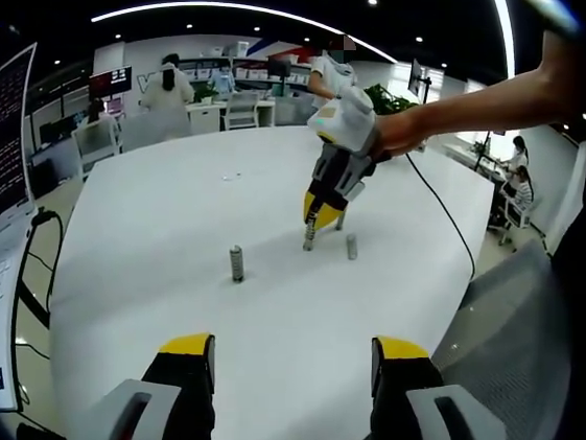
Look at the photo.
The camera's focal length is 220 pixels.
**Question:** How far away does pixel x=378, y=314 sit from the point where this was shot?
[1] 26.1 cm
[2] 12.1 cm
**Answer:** [1]

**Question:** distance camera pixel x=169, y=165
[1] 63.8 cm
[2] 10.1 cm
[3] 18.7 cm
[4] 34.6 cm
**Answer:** [1]

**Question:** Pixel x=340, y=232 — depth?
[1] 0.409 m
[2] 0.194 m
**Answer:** [1]

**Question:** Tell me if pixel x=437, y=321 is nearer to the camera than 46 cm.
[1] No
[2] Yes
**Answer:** [2]

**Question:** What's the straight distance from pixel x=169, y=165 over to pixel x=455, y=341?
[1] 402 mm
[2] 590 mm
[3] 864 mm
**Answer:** [3]

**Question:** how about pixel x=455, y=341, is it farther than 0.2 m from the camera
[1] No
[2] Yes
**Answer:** [2]

